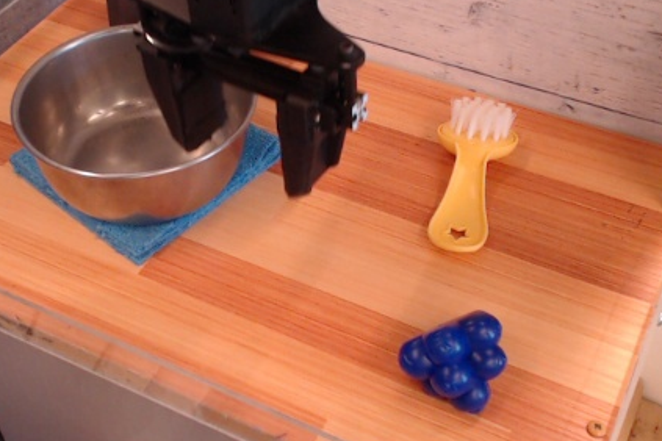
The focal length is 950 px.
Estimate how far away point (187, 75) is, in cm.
36.9
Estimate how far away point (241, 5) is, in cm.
31.7
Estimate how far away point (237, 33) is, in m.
0.327
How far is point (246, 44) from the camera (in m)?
0.327
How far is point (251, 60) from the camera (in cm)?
35.0
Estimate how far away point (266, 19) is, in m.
0.329
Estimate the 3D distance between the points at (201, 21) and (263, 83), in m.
0.032
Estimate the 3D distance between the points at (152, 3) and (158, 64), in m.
0.023
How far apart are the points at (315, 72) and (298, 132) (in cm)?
2.2
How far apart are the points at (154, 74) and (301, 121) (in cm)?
7.0
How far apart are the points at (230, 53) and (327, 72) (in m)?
0.045
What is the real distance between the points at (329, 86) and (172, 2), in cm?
6.9
